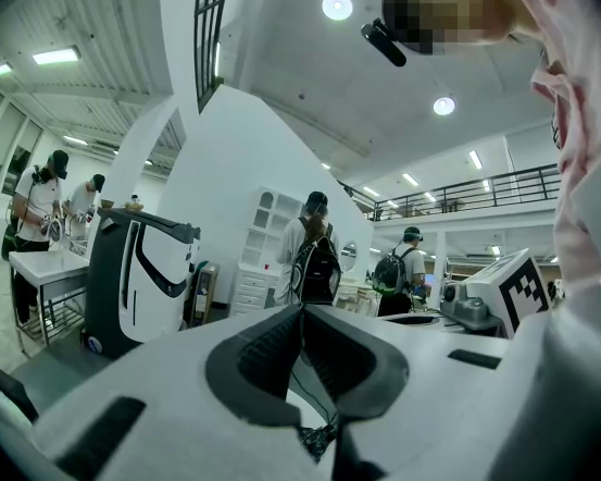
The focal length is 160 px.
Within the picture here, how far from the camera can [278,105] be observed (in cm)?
477.6

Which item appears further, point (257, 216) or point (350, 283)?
point (350, 283)

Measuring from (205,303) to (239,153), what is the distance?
2.106m

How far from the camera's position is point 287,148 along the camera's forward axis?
256.0cm

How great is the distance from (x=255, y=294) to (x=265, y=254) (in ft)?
2.101

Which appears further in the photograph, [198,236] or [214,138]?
[214,138]

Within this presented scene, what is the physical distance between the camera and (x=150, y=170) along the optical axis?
325.9cm

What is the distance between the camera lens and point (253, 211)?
218.4 cm

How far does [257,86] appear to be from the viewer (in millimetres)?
4144

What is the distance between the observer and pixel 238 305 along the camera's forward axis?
179.4 cm

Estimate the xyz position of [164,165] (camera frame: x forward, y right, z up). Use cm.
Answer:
(328.3, -357.7, 187.7)

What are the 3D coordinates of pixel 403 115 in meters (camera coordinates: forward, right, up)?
(3.904, 3.386, 3.965)

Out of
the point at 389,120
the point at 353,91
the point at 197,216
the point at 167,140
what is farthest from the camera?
the point at 389,120

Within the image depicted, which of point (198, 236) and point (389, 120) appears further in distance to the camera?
point (389, 120)

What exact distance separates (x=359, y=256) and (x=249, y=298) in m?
2.311

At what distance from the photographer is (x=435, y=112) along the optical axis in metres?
3.239

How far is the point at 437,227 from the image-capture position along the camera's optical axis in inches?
141.57

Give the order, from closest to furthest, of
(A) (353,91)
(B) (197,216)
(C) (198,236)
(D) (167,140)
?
(C) (198,236) → (B) (197,216) → (D) (167,140) → (A) (353,91)

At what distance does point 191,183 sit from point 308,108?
16.972 ft

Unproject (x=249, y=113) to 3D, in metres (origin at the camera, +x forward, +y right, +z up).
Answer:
(2.260, -0.884, 2.155)

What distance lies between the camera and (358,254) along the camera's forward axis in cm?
324.0

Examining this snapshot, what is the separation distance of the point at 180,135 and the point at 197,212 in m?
1.223

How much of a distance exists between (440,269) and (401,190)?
5.748 m
